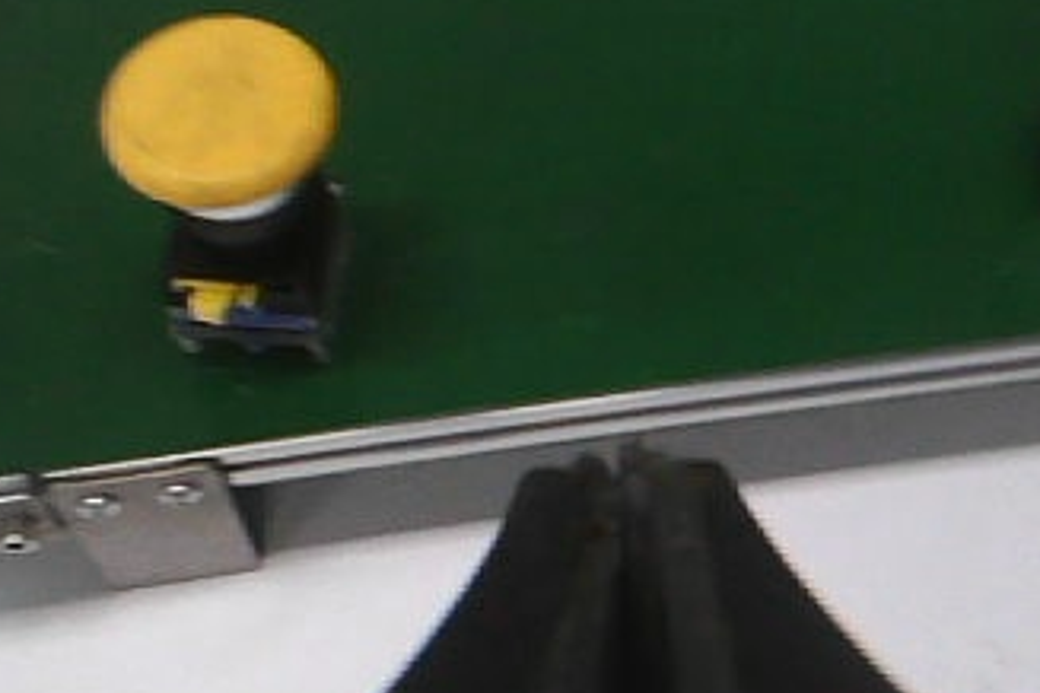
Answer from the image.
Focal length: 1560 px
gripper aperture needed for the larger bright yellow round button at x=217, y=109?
0.041 meters
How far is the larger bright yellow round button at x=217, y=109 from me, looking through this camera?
0.281 meters
